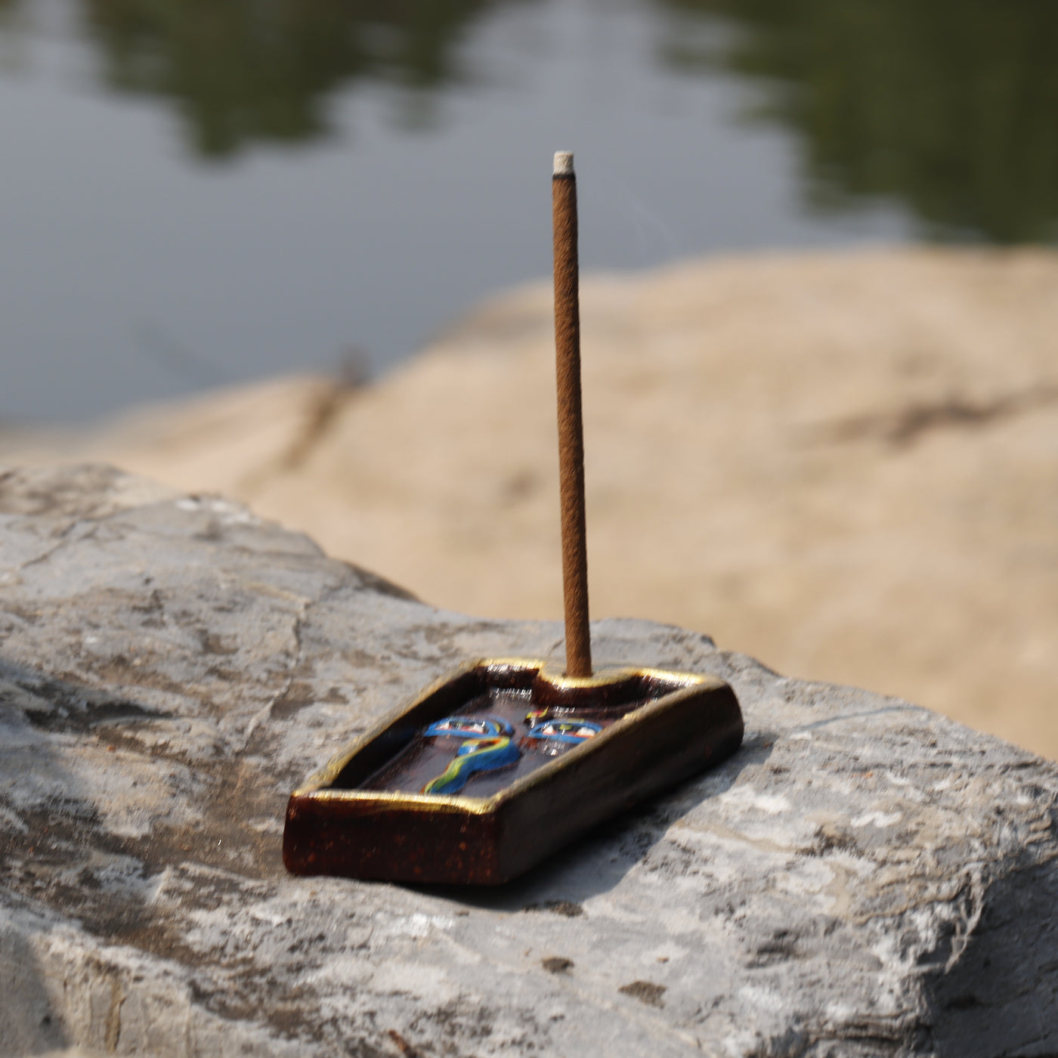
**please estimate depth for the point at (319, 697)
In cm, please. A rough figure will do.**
46 centimeters

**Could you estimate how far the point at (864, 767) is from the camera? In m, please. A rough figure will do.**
0.42 meters

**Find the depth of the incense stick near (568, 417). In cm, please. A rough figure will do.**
41 centimeters

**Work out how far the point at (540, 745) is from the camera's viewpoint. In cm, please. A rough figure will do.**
40 centimeters

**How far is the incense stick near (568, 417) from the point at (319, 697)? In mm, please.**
90 millimeters

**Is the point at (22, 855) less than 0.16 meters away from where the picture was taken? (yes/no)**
No

